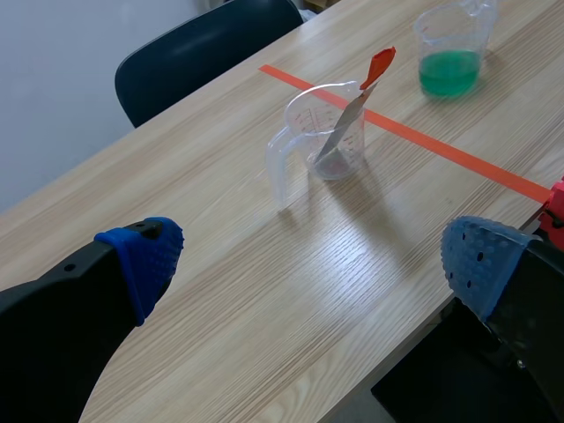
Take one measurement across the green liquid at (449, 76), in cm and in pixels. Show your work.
True span ≈ 5.9 cm
Opposite edges: (449, 51), (449, 96)
Apparent span = 96 − 51 = 45 px
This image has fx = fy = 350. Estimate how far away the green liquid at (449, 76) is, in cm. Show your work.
Distance = focal length × true span / apparent span = 350 × 5.9 / 45 = 45.9 cm
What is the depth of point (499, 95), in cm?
44.3
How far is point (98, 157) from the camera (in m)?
0.625
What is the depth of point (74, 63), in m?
0.957
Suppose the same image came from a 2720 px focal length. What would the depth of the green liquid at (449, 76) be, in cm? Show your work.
Distance = focal length × true span / apparent span = 2720 × 5.9 / 45 = 356.6 cm
